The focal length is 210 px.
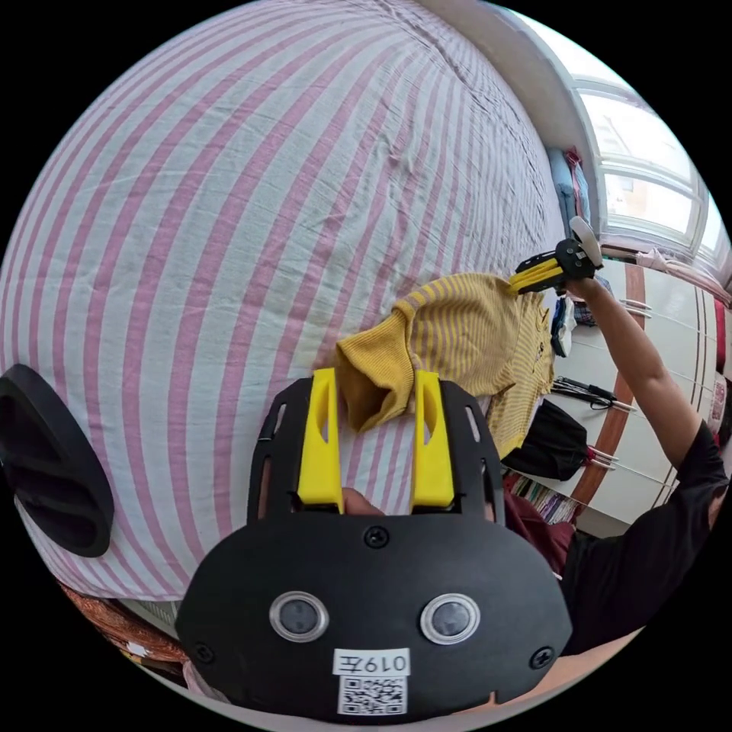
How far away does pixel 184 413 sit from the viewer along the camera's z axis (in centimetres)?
8.5

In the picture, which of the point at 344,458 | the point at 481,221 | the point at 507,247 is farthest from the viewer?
the point at 507,247

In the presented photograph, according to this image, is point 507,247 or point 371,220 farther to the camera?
point 507,247

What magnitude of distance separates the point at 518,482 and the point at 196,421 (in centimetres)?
215.6

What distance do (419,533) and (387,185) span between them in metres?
0.195

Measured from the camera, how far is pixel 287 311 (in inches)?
4.36

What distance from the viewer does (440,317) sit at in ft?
0.627

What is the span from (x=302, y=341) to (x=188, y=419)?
78 millimetres

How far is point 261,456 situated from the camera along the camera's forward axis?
0.237ft

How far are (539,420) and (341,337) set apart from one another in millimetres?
1650

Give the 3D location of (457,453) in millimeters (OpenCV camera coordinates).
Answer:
(33, 31, 73)

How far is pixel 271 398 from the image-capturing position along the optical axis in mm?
118

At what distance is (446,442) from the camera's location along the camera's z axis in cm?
7.7

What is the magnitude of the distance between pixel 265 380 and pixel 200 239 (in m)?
0.081

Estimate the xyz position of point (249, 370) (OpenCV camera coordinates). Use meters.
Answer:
(-0.064, 0.000, 0.106)

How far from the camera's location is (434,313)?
0.604ft

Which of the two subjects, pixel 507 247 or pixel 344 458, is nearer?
pixel 344 458

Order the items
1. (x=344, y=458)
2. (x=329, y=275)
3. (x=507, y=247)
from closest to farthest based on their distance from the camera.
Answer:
(x=329, y=275), (x=344, y=458), (x=507, y=247)

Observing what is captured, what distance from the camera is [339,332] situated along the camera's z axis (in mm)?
137

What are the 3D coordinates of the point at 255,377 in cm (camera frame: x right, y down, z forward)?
(-6.2, 0.4, 10.9)

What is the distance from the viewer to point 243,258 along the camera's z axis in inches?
3.38

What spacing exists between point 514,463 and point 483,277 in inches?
65.87

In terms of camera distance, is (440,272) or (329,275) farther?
(440,272)
